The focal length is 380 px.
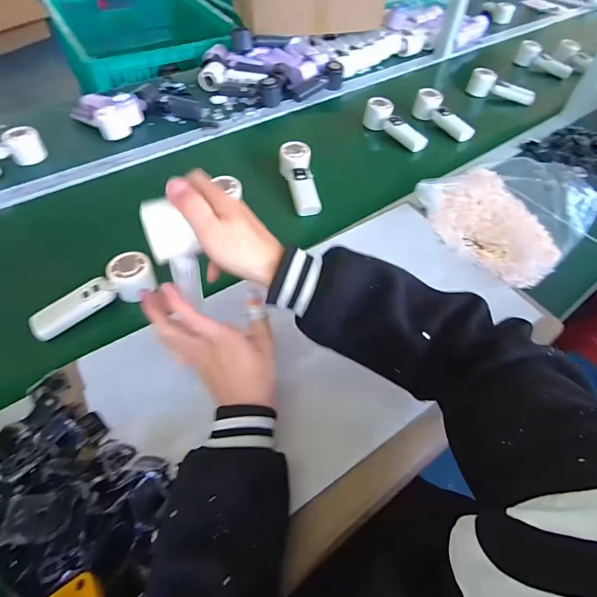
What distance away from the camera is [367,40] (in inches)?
41.45

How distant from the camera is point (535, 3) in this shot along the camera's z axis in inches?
55.99

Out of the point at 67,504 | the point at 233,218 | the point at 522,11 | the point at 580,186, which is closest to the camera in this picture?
the point at 233,218

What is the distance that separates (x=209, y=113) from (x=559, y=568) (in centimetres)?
96.0

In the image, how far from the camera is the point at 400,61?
1.05m

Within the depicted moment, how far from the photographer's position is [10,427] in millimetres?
466

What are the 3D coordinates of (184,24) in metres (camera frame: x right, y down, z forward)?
(-0.441, -1.068, 1.375)

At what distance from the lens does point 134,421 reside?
1.536 ft

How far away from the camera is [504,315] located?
1.861 ft

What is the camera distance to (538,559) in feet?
0.62

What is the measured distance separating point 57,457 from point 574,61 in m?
1.58

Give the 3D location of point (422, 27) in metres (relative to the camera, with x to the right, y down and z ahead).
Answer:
(0.395, -0.867, 1.115)

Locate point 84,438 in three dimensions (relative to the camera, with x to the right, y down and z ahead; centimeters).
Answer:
(-24.4, 15.7, 45.1)

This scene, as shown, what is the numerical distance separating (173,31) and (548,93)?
135.4 centimetres

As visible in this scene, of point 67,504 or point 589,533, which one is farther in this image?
point 67,504

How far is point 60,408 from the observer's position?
47.1 cm

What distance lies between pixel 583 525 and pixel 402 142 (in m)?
0.80

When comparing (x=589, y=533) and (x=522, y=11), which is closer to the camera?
(x=589, y=533)

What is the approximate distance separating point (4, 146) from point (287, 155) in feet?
1.80

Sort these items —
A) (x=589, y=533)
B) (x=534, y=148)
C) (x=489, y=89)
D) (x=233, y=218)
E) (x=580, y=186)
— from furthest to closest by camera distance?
(x=489, y=89) → (x=534, y=148) → (x=580, y=186) → (x=233, y=218) → (x=589, y=533)

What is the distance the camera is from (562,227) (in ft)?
2.11

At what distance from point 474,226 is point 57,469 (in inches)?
27.22

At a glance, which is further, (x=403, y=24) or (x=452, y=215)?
(x=403, y=24)
